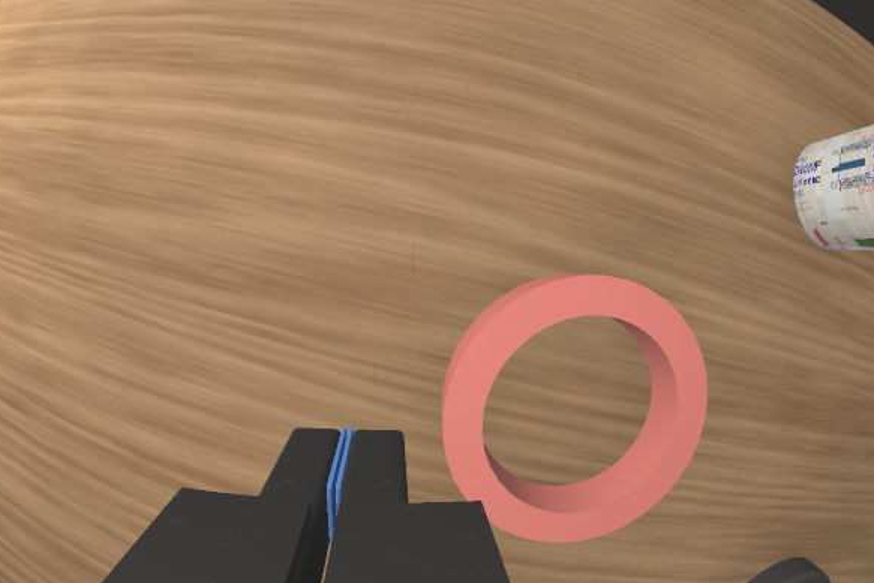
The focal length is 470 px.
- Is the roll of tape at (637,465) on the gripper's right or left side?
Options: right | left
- right
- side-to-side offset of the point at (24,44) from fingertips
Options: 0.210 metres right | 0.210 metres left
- 0.210 metres left
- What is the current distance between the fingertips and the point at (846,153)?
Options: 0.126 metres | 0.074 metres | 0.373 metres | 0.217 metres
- 0.217 metres
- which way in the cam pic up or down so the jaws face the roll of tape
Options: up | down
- down
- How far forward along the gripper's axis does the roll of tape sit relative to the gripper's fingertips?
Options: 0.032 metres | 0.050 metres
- 0.050 metres
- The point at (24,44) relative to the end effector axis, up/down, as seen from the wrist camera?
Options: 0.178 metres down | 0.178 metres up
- 0.178 metres up
